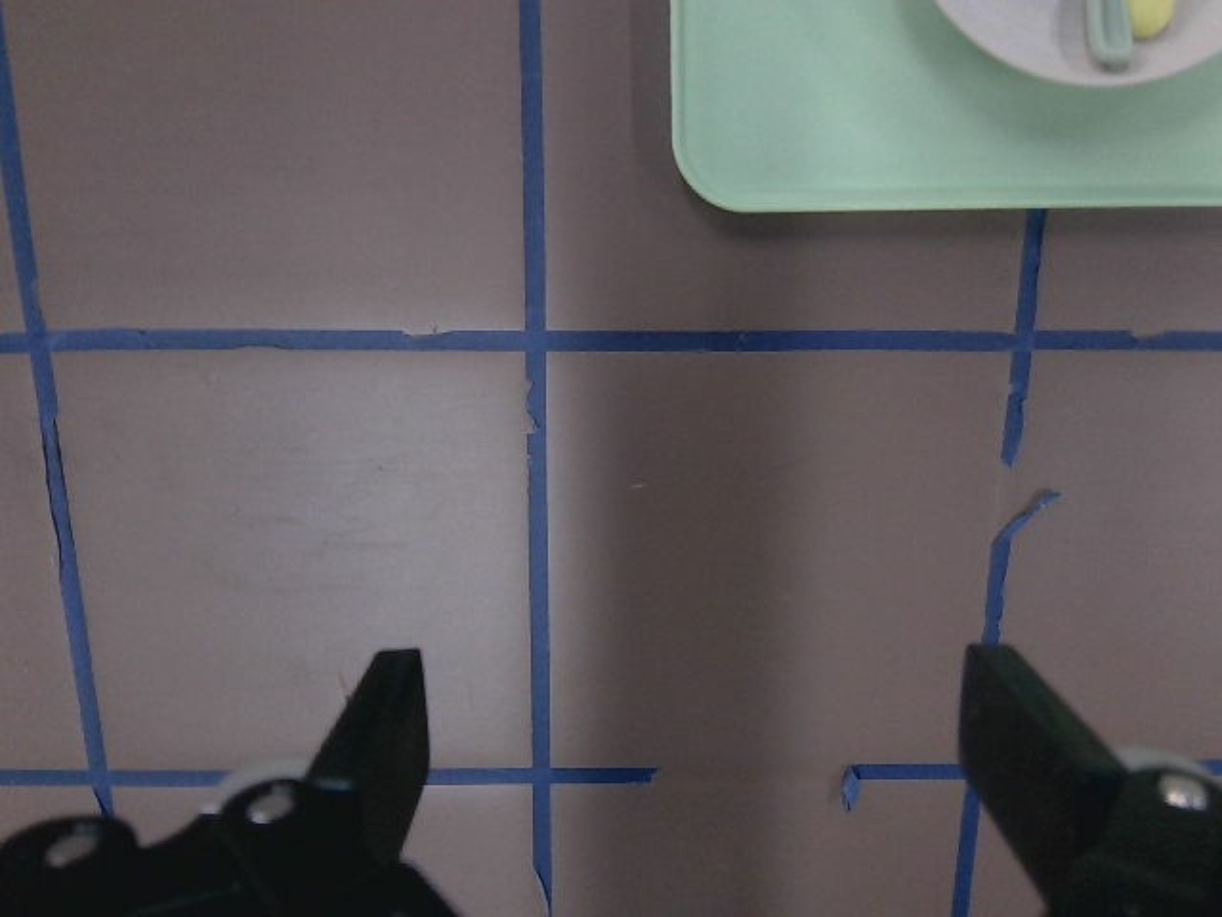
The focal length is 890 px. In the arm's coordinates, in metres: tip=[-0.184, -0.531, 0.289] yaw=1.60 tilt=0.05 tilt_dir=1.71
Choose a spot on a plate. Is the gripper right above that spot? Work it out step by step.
Plate: pixel (1037, 37)
Where the gripper would land: (636, 417)
Gap right in the picture: about 0.182 m
Gap up in the picture: about 0.172 m
Picture right, in the arm's axes = (cos(yaw), sin(yaw)) = (cos(1.60), sin(1.60)) = (-0.029, 1.000)
Picture up, in the arm's axes = (-sin(yaw), cos(yaw)) = (-1.000, -0.029)
Move = gap right * picture right + gap up * picture up = 0.182 * (-0.029, 1.000) + 0.172 * (-1.000, -0.029) = (-0.177, 0.177) m
New position = tip + move = (-0.184, -0.531) + (-0.177, 0.177) = (-0.361, -0.354) m
Distance to move = sqrt((-0.177)^2 + 0.177^2) = 0.250 m
Lined up (within 0.02 m)? 0.250 >= 0.02, so no
